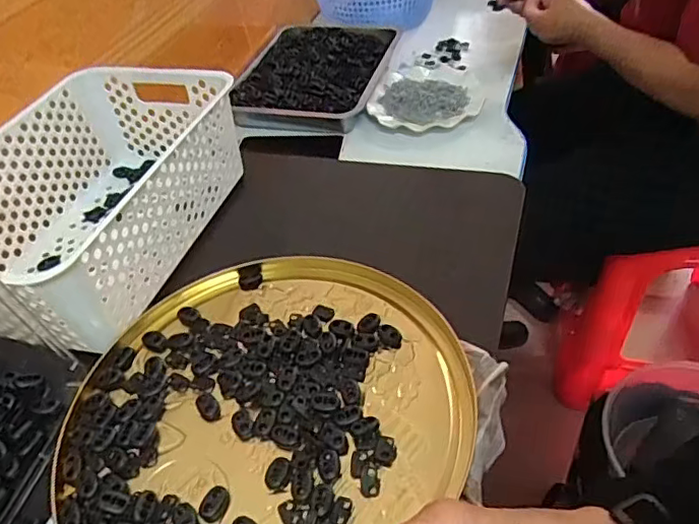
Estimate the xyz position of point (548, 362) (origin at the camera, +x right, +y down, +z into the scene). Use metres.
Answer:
(0.432, 0.217, 1.233)

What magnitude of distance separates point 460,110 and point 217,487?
26.48 inches

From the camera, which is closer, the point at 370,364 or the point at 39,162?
the point at 370,364

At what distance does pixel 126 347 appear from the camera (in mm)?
484

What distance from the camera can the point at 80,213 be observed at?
2.137 ft

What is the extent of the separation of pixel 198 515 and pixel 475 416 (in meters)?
0.198

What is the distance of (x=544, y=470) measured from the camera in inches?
44.58

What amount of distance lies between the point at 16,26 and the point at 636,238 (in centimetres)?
86.2

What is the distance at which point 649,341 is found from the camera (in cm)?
140.8

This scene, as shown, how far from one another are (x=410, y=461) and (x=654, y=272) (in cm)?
73.5

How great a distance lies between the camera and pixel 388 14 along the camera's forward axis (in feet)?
3.682

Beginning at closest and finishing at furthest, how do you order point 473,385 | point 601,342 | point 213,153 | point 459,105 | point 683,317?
point 473,385, point 213,153, point 459,105, point 601,342, point 683,317

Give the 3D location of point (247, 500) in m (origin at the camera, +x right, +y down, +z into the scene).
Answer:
(-0.068, 0.158, 0.382)

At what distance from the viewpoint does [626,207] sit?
2.769 ft

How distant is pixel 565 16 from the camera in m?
0.795

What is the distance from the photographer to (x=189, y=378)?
458mm

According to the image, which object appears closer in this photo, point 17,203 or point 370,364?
point 370,364

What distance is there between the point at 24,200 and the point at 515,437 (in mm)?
976

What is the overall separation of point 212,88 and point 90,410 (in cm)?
34.6

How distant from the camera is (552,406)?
119.6cm

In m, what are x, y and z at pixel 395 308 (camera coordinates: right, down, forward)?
(0.039, 0.039, 0.482)

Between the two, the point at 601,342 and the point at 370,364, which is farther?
the point at 601,342

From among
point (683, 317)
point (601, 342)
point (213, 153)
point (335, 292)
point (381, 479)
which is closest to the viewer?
point (381, 479)
